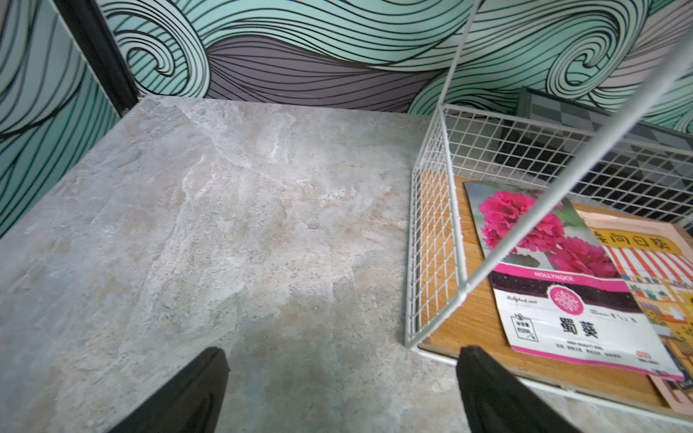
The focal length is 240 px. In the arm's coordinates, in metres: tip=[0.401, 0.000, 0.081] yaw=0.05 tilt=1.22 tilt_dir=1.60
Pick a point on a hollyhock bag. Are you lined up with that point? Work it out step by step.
Hollyhock bag: pixel (562, 285)
Where the gripper would land if lowered straight down: (335, 394)
Offset right in the picture ≈ 0.190 m
Offset up in the picture ≈ 0.073 m
Picture right, in the arm's axes = (cos(yaw), sin(yaw)) = (cos(0.05), sin(0.05)) = (0.999, 0.050)
Picture up, in the arm's axes = (-sin(yaw), cos(yaw)) = (-0.050, 0.999)
Move = offset right × picture right + offset up × picture up = 0.190 × (0.999, 0.050) + 0.073 × (-0.050, 0.999) = (0.186, 0.082) m
Goal = tip + move = (0.401, 0.000) + (0.186, 0.082) = (0.587, 0.082) m
Distance to move = √(0.186² + 0.082²) = 0.203 m
Lined up (within 0.02 m)? 0.203 ≥ 0.02, so no
